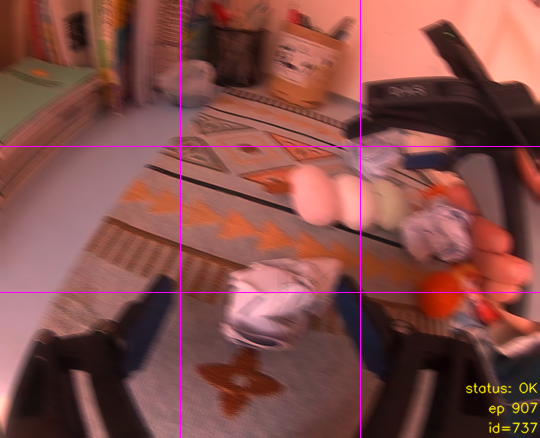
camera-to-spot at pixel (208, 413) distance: 0.085 m
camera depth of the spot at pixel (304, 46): 0.251 m
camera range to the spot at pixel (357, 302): 0.089 m
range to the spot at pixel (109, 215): 0.139 m
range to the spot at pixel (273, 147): 0.236 m
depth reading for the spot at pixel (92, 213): 0.135 m
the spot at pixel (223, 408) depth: 0.089 m
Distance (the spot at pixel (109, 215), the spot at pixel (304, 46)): 0.296 m
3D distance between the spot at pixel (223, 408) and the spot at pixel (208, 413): 0.008 m
